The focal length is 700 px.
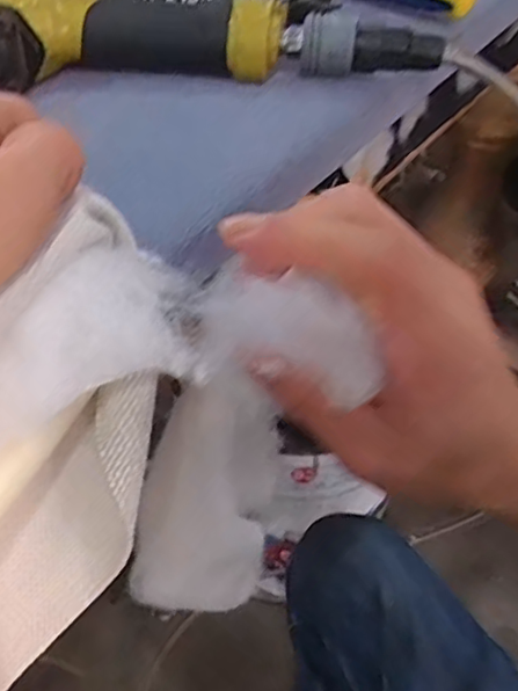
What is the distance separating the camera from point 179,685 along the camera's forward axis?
830mm

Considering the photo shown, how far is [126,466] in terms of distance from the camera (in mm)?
230

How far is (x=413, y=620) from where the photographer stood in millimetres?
543

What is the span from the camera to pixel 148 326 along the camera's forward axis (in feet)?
0.665

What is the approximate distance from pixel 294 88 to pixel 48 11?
138 mm

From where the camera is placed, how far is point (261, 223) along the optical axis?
8.21 inches

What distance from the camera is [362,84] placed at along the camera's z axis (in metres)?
0.397

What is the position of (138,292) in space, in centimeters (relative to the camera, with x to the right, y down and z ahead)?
(-3.7, -1.5, 20.5)

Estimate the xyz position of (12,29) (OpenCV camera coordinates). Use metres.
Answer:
(-0.129, -0.161, 0.364)

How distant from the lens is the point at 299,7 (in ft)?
1.430

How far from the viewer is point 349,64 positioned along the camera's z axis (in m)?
0.388

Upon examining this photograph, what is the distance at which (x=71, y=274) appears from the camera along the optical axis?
198 millimetres

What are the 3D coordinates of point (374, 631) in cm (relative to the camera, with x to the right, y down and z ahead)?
(8.9, 22.9, 54.7)

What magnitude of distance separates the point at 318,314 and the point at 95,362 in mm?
74

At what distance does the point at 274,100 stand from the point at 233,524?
8.74 inches

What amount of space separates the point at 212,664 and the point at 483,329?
0.748 meters

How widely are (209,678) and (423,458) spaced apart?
2.373 ft
